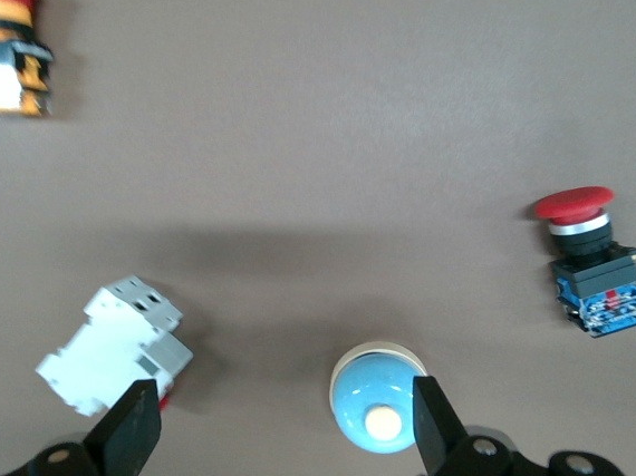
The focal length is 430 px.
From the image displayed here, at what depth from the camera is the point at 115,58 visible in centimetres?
26.7

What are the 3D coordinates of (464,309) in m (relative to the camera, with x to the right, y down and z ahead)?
(0.092, 0.045, 0.271)

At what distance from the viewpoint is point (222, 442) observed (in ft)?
0.981

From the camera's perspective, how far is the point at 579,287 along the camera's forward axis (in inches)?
9.23

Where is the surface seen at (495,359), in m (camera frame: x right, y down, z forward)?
(0.112, 0.077, 0.274)

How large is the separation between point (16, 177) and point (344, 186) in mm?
220

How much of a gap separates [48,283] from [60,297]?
12 millimetres

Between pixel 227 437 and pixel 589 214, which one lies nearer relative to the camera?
pixel 589 214

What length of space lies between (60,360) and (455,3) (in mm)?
317

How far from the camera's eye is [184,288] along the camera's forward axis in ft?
0.936

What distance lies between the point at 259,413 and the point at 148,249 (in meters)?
0.133

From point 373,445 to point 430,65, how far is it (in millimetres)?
223

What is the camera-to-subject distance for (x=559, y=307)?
26.6 centimetres

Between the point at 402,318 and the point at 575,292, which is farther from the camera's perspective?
the point at 402,318

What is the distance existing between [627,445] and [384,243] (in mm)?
199

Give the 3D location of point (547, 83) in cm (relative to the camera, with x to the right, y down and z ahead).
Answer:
(13.3, -9.0, 24.8)

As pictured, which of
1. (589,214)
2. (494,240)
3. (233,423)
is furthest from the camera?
(233,423)

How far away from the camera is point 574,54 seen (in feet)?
0.800

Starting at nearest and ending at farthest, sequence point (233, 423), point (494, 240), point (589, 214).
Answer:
point (589, 214) < point (494, 240) < point (233, 423)

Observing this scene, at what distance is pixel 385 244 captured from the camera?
0.270 metres

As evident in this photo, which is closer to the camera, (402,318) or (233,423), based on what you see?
(402,318)

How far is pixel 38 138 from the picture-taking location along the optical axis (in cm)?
27.9

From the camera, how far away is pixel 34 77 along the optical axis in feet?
0.850
